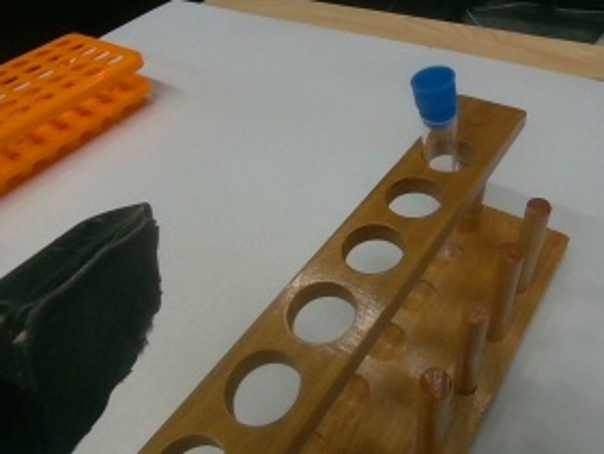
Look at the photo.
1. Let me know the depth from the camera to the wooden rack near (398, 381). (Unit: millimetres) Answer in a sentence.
From the lens, the wooden rack near (398, 381) is about 203 mm away.
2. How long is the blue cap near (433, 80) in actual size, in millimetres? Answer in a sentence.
The longest visible dimension of the blue cap near (433, 80) is 21 mm.
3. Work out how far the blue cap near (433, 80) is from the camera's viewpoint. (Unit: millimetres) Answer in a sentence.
The blue cap near (433, 80) has a depth from the camera of 169 mm.
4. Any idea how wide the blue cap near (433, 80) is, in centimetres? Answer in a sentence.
The width across the blue cap near (433, 80) works out to 1.4 cm.
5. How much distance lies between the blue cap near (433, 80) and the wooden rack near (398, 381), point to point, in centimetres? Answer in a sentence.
As the crow flies, the blue cap near (433, 80) to the wooden rack near (398, 381) is 12.7 cm.
